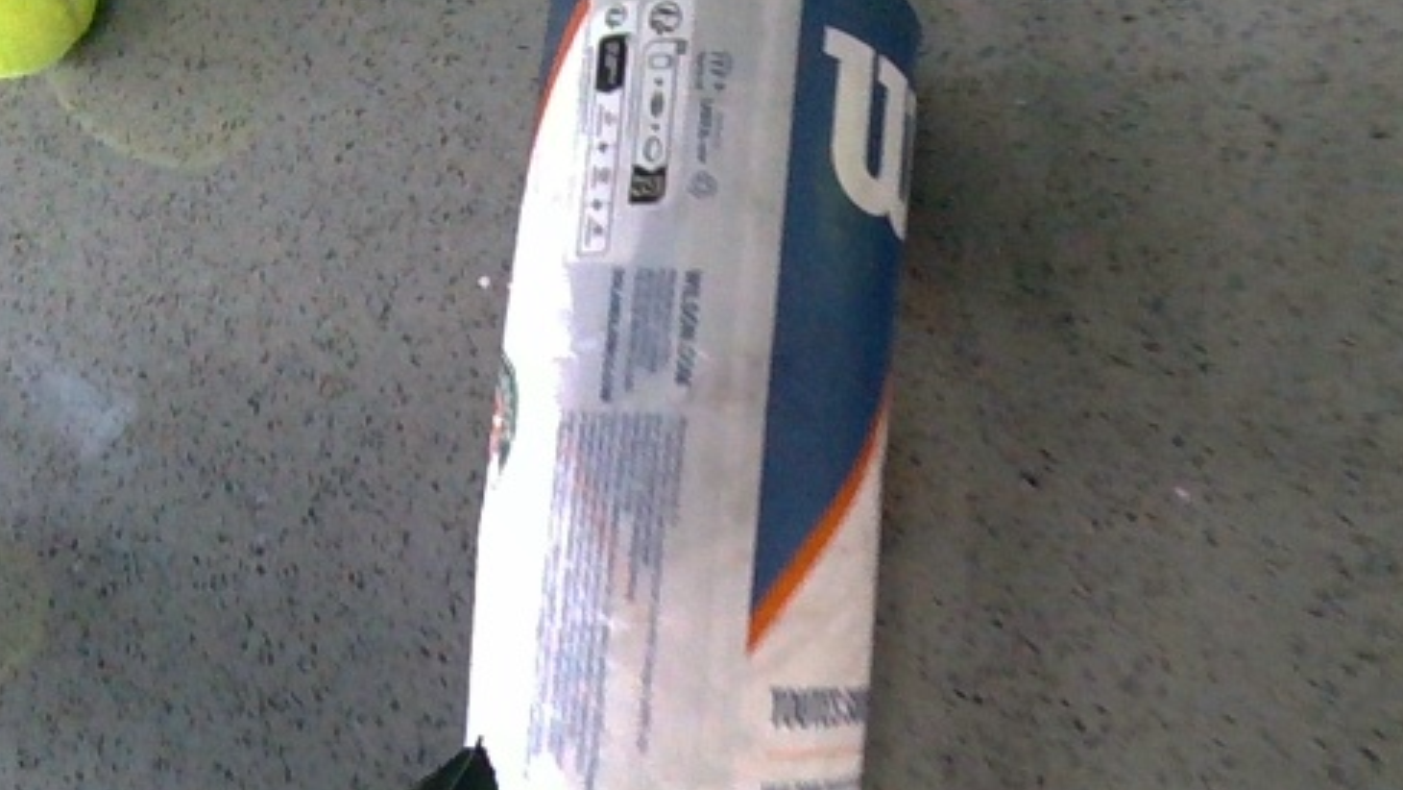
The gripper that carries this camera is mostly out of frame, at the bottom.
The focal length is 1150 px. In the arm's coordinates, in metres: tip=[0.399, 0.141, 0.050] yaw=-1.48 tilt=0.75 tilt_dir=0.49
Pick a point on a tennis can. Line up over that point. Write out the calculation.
Tennis can: at (695, 546)
Spot straight below the gripper: (1128, 745)
Error right in the image ~ -0.060 m
Error up in the image ~ 0.033 m
Image right, in the arm's axes = (cos(yaw), sin(yaw)) = (cos(-1.48), sin(-1.48)) = (0.091, -0.996)
Image up, in the arm's axes = (-sin(yaw), cos(yaw)) = (0.996, 0.091)
Move = error right * image right + error up * image up = -0.060 * (0.091, -0.996) + 0.033 * (0.996, 0.091) = (0.027, 0.063) m
New position = tip + move = (0.399, 0.141) + (0.027, 0.063) = (0.426, 0.204) m
Distance to move = sqrt(0.027**2 + 0.063**2) = 0.069 m
Lined up before the move (within 0.02 m)? 0.069 >= 0.02, so no
